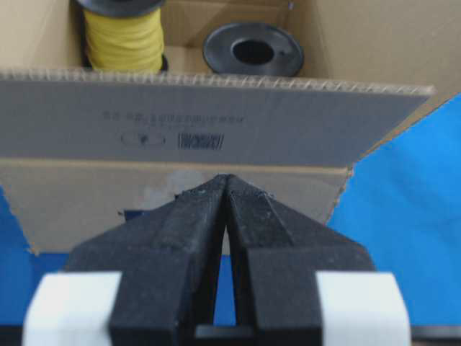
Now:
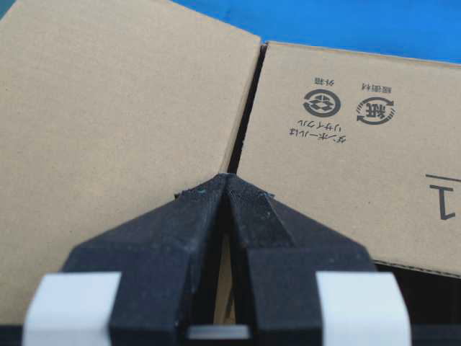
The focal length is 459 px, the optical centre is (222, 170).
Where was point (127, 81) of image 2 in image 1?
out of view
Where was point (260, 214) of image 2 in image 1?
on the gripper
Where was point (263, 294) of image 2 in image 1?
on the gripper
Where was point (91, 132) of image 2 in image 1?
out of view
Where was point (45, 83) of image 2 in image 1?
out of view
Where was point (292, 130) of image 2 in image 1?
out of view
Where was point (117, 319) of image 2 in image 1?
on the gripper
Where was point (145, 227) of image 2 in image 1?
on the gripper
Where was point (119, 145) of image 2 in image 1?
out of view
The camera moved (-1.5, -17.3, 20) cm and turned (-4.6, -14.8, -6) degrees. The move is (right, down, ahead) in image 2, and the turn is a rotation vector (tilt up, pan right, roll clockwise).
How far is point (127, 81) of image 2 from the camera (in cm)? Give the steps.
Match in image 1: out of view, so can't triangulate
Estimated depth ≈ 17.3 cm
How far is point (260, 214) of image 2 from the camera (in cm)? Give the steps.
Match in image 1: it moves with the camera, so can't triangulate
Estimated depth ≈ 10.4 cm
